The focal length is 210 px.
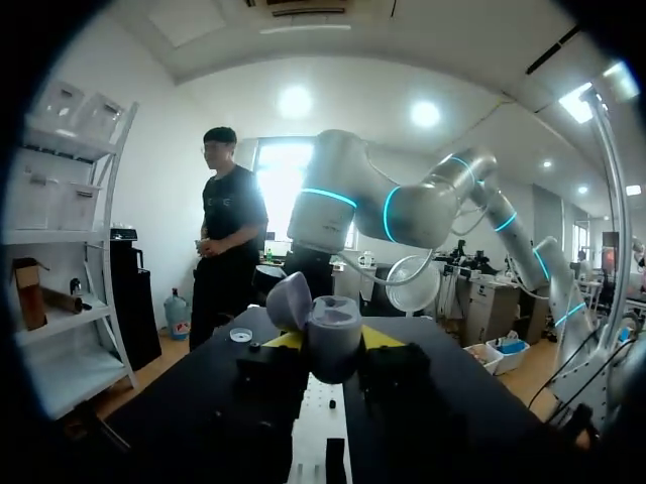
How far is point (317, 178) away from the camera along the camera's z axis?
0.293 m

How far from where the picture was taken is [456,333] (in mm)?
1832

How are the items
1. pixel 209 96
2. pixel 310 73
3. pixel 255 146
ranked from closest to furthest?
1. pixel 310 73
2. pixel 209 96
3. pixel 255 146

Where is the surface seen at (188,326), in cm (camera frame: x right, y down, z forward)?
(-132.4, 73.1, 152.2)

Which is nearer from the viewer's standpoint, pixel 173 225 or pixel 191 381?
pixel 191 381

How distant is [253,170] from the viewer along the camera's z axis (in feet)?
9.230

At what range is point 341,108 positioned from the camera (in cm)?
198.4

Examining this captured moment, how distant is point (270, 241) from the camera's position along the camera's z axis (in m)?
2.514

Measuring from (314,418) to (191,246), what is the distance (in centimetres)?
237.5

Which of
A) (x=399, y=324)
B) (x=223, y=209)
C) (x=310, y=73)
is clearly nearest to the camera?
(x=399, y=324)

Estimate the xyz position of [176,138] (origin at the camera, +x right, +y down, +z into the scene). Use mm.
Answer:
(-1562, -1081, 1485)

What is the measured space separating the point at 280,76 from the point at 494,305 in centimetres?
271.8

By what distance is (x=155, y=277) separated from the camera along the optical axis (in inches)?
57.35

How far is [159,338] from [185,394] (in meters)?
1.857

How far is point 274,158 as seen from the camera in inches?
111.83

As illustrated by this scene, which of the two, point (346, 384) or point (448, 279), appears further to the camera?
point (448, 279)

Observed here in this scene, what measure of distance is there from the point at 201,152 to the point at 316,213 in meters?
2.476

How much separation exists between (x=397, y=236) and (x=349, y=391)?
0.930 feet

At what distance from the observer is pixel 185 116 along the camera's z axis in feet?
4.938

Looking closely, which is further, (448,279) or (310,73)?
(448,279)

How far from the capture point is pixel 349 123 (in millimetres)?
2290

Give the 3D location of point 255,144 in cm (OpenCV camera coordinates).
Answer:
(-115.0, -153.2, 278.0)

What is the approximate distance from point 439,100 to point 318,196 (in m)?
2.130
